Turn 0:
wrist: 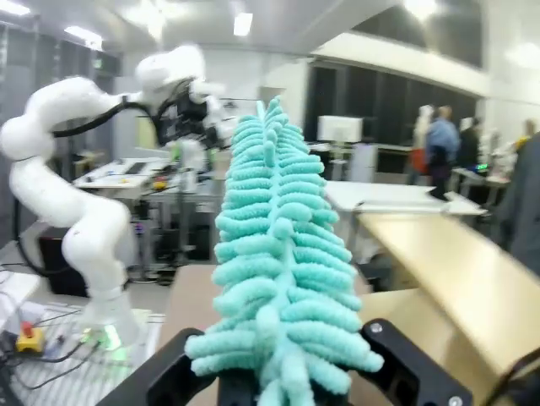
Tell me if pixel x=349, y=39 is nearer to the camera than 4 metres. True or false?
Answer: False
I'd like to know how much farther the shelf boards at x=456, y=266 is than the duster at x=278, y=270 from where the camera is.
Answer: 0.24 metres
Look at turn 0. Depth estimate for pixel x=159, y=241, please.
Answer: 2.46 metres
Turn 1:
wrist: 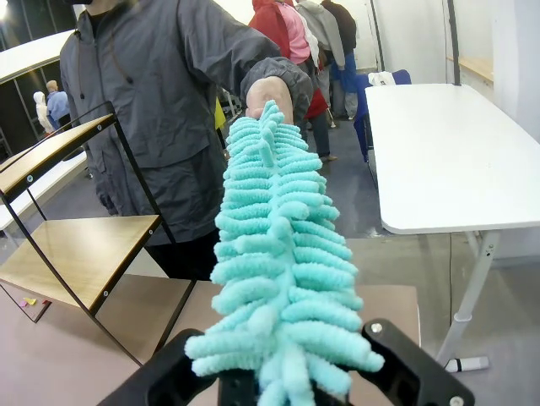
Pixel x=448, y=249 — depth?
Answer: 1.49 metres
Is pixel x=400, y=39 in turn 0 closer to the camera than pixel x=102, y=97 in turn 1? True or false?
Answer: False
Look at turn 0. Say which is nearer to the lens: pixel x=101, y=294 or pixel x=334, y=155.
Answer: Pixel x=101, y=294
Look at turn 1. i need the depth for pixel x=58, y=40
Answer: 4.61 metres
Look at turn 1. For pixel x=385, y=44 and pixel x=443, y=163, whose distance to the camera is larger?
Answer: Pixel x=385, y=44
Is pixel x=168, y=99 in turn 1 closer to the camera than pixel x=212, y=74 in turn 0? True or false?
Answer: True
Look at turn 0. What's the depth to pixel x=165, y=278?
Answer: 2.42 metres
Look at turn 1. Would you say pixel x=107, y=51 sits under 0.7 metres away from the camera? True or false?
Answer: True
